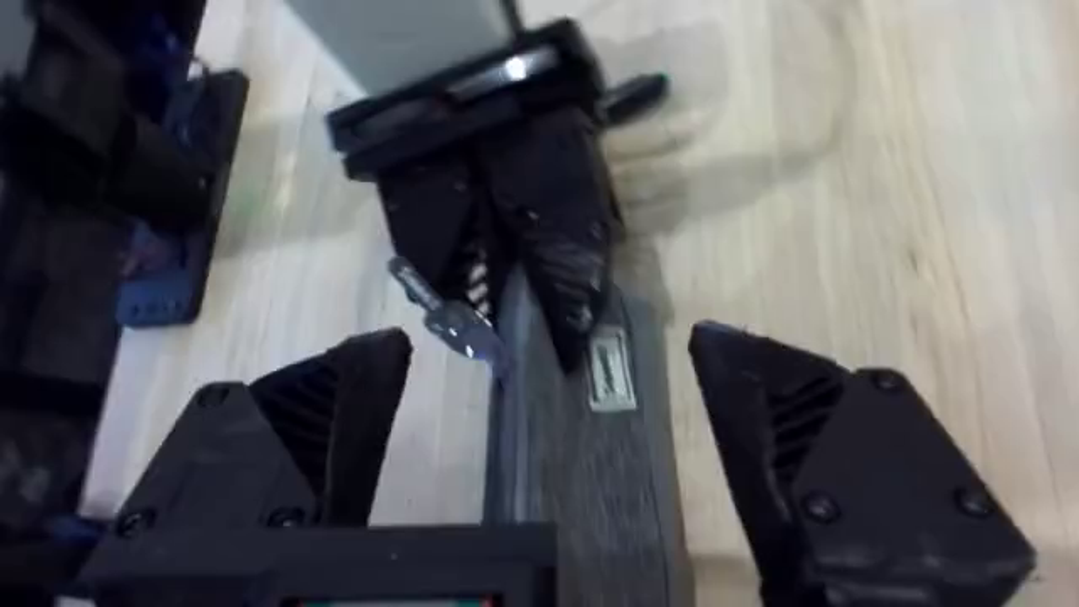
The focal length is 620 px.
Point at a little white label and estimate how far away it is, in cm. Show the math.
Position in the image: (612, 397)
Opposite edges: (606, 325), (614, 411)
Size in the image = sqrt((614 - 606)**2 + (411 - 325)**2) = 86 px
True size ~ 3.7 cm
Distance = focal length * true size / size in the image = 620 * 3.7 / 86 = 26.7 cm
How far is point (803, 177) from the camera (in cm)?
31.2
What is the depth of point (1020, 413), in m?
0.251
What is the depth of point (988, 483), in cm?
24.8
